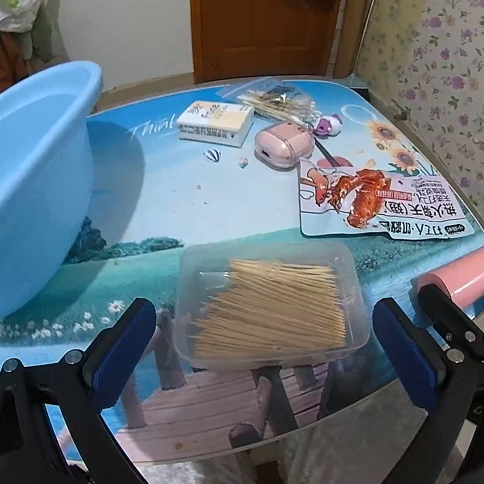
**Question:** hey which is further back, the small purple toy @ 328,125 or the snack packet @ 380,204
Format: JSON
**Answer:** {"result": "small purple toy"}

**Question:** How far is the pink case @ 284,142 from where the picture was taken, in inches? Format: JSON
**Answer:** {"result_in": 7.8}

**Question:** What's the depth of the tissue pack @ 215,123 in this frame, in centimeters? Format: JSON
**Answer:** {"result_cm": 21.9}

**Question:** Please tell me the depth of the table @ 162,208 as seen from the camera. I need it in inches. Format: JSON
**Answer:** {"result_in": 7.3}

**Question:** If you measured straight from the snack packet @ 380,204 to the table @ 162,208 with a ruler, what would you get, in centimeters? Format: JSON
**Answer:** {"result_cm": 16.9}

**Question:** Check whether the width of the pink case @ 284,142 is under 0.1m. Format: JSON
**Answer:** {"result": true}

